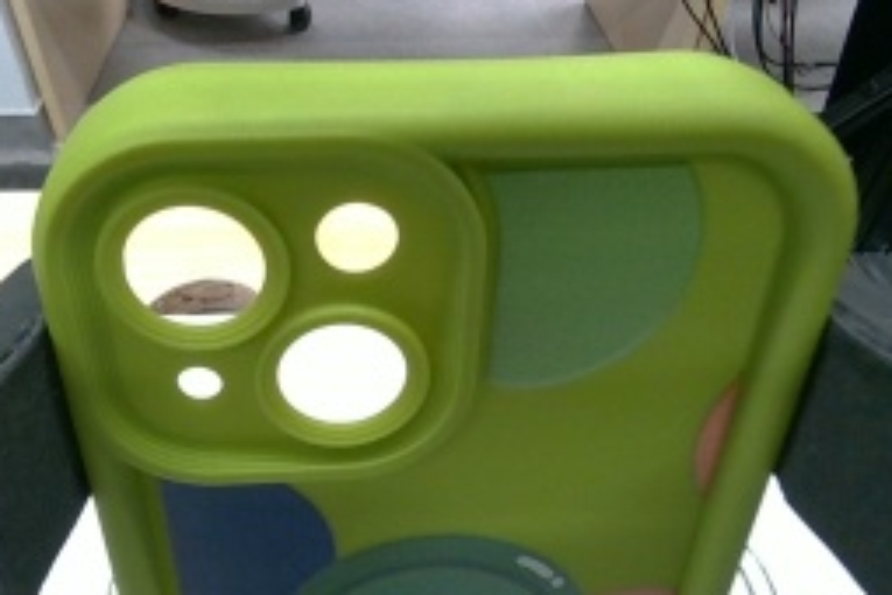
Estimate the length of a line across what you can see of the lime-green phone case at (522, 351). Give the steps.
Actual span ≈ 7.5 cm
Edge pixels: (57, 351), (813, 351)
Apparent span = 813 - 57 = 756 px
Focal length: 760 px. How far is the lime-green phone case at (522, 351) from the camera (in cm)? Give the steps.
Distance from the camera = focal length · actual span / apparent span = 760 · 7.5 / 756 = 7.5 cm
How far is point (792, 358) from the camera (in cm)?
7.6
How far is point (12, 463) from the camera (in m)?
0.07
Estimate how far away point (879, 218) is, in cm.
112.7
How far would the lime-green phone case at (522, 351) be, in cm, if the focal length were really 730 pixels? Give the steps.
Distance from the camera = focal length · actual span / apparent span = 730 · 7.5 / 756 = 7.2 cm
